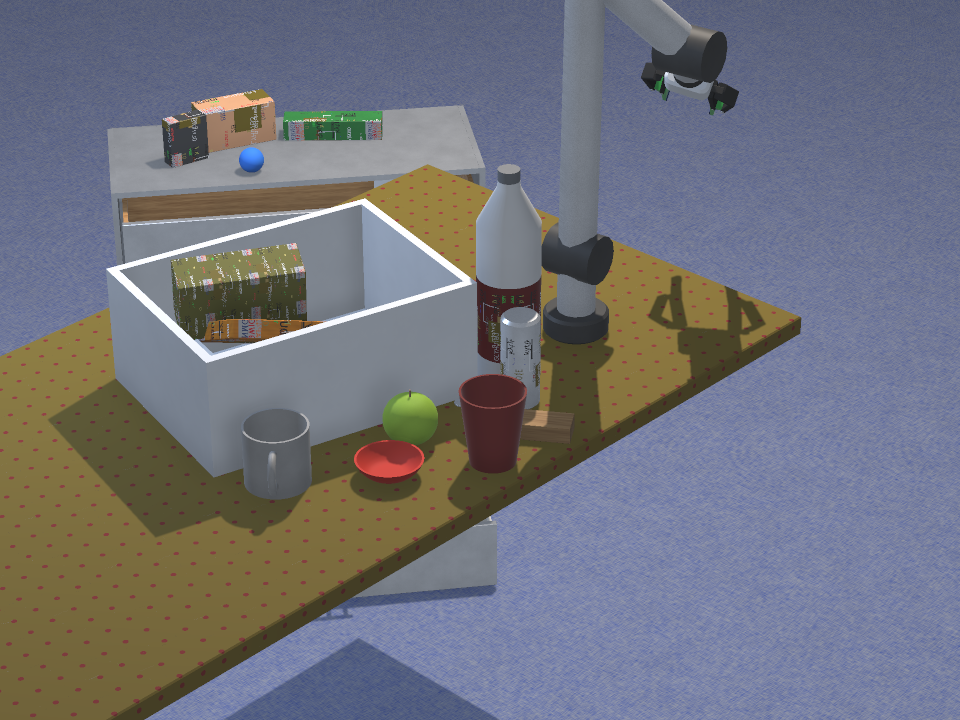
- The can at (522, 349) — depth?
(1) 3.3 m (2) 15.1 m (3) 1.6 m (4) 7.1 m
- (1)
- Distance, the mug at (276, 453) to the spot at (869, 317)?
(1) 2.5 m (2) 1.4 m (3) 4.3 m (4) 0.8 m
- (1)
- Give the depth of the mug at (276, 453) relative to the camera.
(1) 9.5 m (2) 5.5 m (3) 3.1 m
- (3)
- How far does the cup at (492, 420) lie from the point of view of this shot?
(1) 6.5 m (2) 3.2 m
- (2)
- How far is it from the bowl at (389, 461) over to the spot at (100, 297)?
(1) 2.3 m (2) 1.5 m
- (1)
